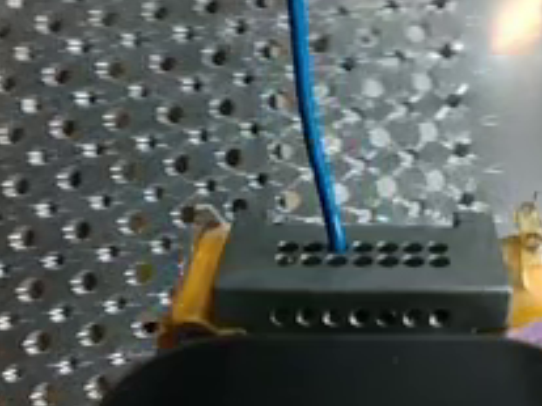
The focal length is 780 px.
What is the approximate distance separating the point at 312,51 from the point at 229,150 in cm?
5.1

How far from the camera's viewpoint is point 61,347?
30.9 cm

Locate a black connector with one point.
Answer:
(357, 273)

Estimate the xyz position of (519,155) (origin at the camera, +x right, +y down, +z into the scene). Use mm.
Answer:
(100, -19, 306)

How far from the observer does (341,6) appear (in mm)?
310

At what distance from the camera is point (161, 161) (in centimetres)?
31.0

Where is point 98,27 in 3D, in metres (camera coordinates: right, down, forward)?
(-0.066, -0.067, 0.313)

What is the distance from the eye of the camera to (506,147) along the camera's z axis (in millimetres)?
306

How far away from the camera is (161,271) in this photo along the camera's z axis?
1.014ft

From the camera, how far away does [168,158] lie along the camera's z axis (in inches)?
12.22

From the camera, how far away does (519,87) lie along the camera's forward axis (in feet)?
1.007

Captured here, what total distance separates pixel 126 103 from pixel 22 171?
0.047m

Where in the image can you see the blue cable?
(307, 95)

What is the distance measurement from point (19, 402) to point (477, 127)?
20.6 cm

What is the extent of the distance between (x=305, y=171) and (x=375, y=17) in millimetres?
68

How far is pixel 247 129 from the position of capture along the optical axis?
31.2cm
